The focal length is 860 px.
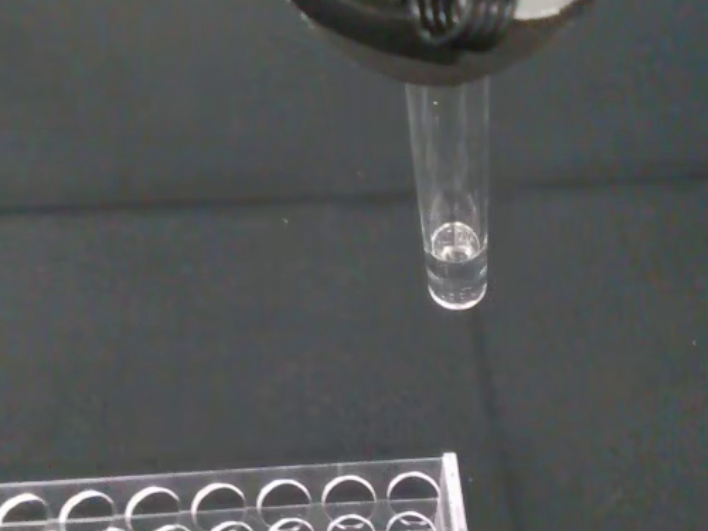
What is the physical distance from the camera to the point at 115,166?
0.532 metres

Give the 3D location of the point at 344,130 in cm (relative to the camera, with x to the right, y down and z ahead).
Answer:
(-0.6, -8.5, 54.9)

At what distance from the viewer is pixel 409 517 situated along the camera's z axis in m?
0.382

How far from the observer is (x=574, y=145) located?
537mm

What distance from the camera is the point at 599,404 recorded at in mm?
421

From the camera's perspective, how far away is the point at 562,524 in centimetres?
38.2

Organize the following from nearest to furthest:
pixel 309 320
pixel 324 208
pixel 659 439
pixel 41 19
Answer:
pixel 659 439
pixel 309 320
pixel 324 208
pixel 41 19

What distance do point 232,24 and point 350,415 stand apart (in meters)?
0.332

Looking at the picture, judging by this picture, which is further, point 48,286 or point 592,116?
point 592,116

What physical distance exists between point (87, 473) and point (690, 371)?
295 mm

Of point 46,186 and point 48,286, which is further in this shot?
point 46,186

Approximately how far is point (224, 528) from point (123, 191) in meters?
0.227

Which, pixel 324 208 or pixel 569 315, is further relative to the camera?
pixel 324 208

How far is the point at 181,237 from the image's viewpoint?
1.621ft

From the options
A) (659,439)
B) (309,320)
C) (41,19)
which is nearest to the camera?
(659,439)

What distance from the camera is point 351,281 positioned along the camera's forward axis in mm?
472

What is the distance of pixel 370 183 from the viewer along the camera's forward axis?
52.0cm

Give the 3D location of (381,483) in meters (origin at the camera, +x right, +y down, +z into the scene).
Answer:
(0.013, 0.099, 0.392)

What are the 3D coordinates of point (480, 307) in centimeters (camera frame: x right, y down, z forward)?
(6.7, 2.3, 45.9)

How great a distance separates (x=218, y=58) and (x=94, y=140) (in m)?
0.108

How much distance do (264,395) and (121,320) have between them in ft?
0.302

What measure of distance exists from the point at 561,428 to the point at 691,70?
294 millimetres

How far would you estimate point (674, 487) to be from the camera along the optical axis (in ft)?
1.290
